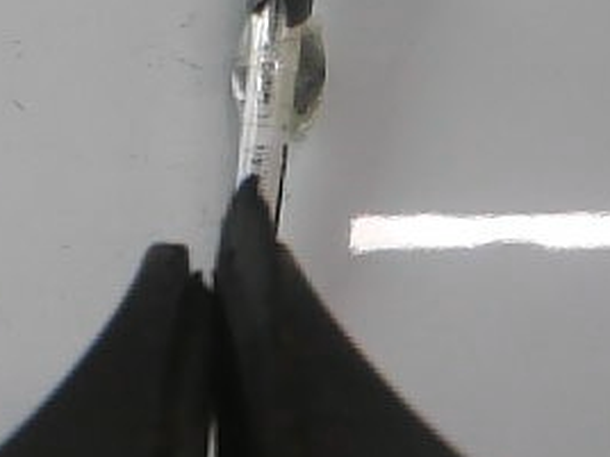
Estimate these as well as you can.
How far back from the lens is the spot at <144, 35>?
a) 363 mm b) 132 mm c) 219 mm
a
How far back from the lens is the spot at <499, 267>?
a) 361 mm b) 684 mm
a
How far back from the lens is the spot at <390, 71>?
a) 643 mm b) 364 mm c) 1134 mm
b
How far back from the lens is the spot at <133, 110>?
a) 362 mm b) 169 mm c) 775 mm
a
